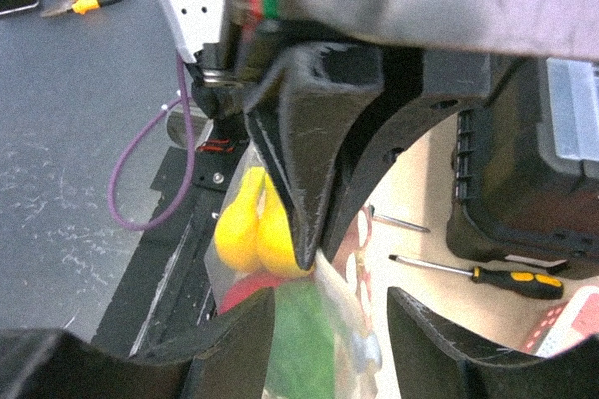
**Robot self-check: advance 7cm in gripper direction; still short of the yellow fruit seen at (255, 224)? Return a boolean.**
True

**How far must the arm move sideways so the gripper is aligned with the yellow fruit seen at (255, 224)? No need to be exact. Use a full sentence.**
The off-center distance of the yellow fruit seen at (255, 224) from the gripper centerline is 5cm left.

